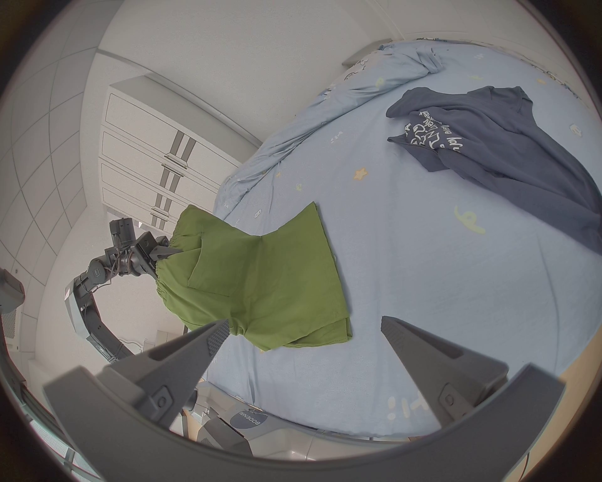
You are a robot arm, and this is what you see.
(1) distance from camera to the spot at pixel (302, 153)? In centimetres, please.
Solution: approx. 59.2 centimetres
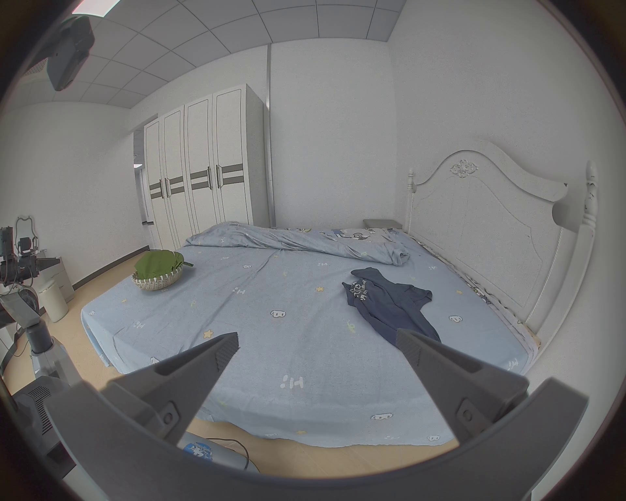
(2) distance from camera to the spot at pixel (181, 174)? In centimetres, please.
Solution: approx. 153.1 centimetres
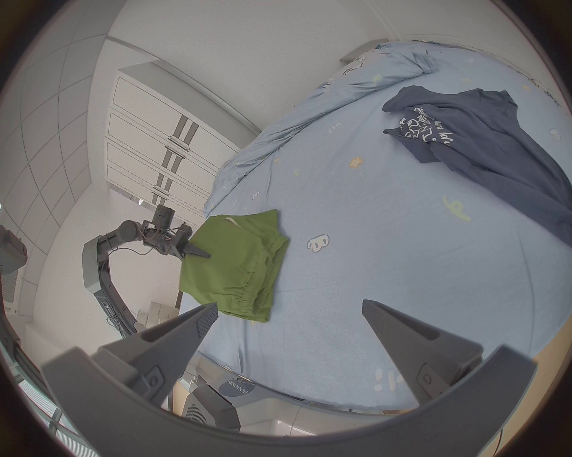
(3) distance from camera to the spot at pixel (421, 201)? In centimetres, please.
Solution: approx. 18.9 centimetres
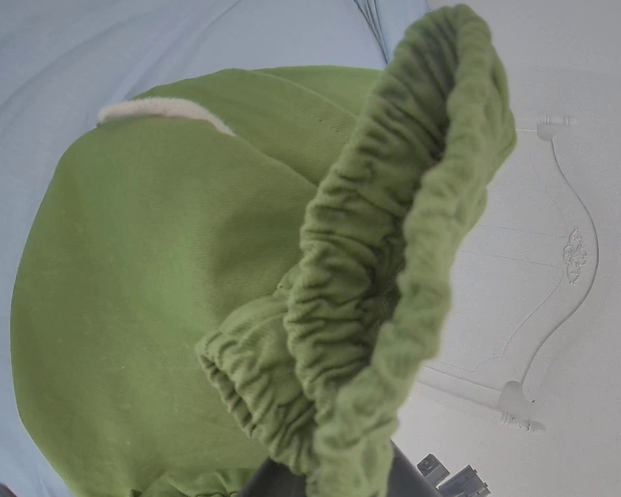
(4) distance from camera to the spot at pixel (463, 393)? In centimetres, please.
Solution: approx. 79.2 centimetres
